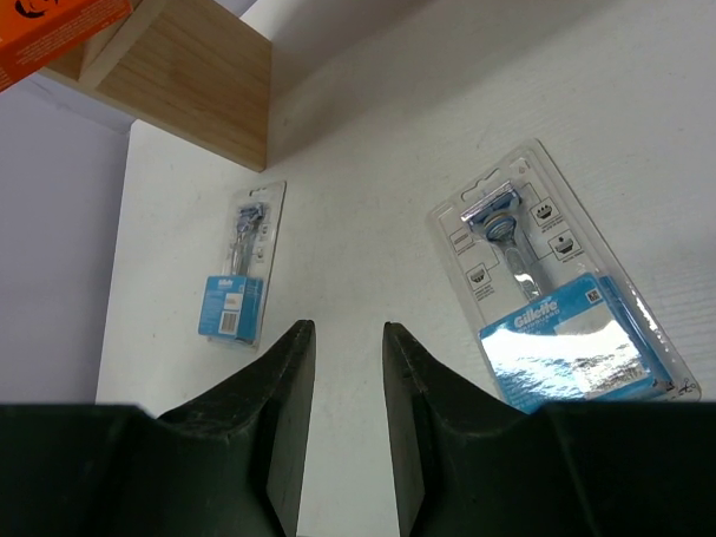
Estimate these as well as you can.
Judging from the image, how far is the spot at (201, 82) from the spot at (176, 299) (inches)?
About 11.4 inches apart.
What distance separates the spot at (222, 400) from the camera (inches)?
Looks like 3.2 inches.
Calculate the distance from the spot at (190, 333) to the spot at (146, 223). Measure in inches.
roughly 10.8 inches
